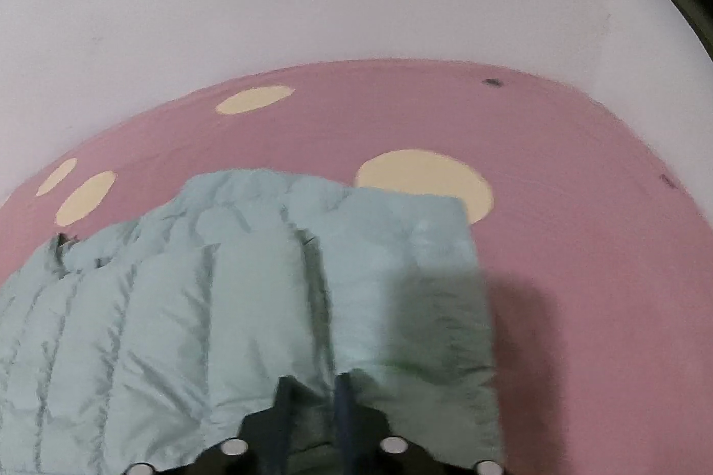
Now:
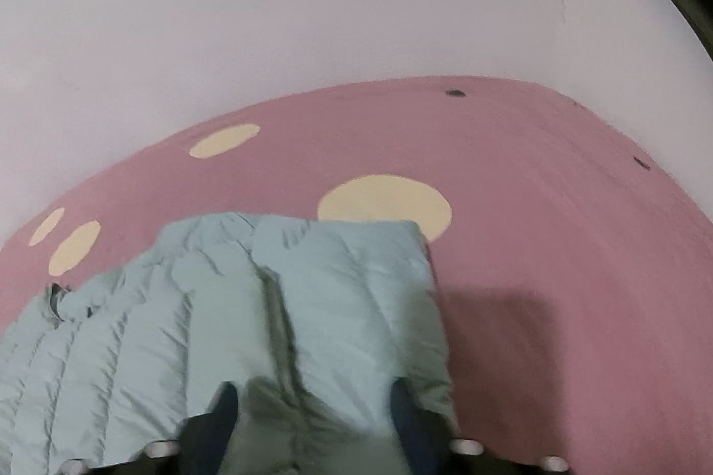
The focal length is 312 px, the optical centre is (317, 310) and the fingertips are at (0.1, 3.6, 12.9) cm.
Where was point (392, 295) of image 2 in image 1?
[439, 272]
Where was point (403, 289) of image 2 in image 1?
[449, 267]
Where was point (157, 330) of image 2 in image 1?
[175, 289]
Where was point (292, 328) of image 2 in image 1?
[330, 297]
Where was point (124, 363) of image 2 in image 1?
[134, 323]
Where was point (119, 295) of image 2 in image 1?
[133, 247]
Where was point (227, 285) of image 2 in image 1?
[258, 244]
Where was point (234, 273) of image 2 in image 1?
[267, 231]
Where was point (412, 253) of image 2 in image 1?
[458, 231]
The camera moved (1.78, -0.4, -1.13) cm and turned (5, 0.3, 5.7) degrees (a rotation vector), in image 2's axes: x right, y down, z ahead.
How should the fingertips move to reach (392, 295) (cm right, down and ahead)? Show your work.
In image 1: (439, 272)
Lens distortion: too large to triangulate
Estimated depth ~ 14.5 cm
Right of the camera = (x - centre x) * depth / focal length = (392 - 317) * 14.5 / 312 = 3.5 cm
Down from the camera = (y - centre y) * depth / focal length = (295 - 310) * 14.5 / 312 = -0.7 cm
Offset = (right, down, depth) - fingertips = (3.5, -0.7, 14.5) - (0.1, 3.6, 12.9) = (3.4, -4.3, 1.6) cm
Between the fingers? no
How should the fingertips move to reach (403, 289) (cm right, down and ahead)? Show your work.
In image 1: (449, 267)
Lens distortion: too large to triangulate
Estimated depth ~ 14.7 cm
Right of the camera = (x - centre x) * depth / focal length = (403 - 317) * 14.7 / 312 = 4.1 cm
Down from the camera = (y - centre y) * depth / focal length = (289 - 310) * 14.7 / 312 = -1.0 cm
Offset = (right, down, depth) - fingertips = (4.1, -1.0, 14.7) - (0.1, 3.6, 12.9) = (4.0, -4.6, 1.8) cm
Between the fingers? no
